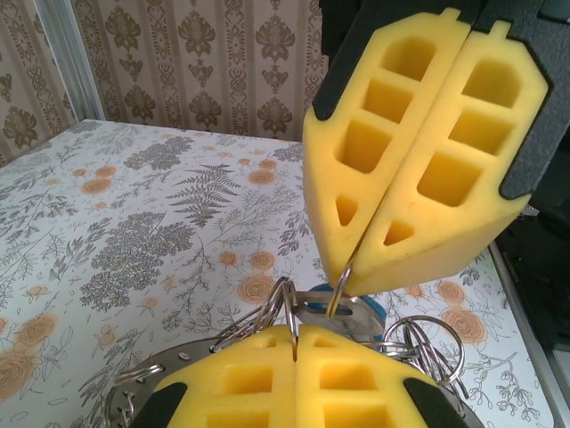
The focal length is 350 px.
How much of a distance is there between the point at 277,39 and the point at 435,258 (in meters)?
0.596

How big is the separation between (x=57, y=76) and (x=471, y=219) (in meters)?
0.803

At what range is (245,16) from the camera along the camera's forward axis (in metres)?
0.574

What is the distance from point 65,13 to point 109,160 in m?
0.300

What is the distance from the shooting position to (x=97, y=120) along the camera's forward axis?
68.2 centimetres

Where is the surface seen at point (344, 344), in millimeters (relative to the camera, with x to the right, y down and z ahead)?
(13, 29, 78)

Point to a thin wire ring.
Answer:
(339,287)

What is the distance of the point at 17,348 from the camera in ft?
0.974

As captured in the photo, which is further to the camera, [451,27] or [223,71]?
[223,71]

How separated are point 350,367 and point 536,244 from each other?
37.5 centimetres

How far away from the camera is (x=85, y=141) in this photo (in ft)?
2.010

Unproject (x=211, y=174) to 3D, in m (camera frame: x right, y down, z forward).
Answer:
(-0.117, -0.062, 0.533)

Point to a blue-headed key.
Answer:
[363, 314]

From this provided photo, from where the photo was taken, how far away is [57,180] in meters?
0.507

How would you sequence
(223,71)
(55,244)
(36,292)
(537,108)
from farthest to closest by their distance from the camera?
1. (223,71)
2. (55,244)
3. (36,292)
4. (537,108)

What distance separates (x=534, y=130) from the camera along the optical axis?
0.228 ft

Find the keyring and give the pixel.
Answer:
(142, 372)

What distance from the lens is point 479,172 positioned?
0.071m

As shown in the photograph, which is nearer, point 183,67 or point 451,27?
point 451,27

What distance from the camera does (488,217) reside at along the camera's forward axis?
6.8 cm
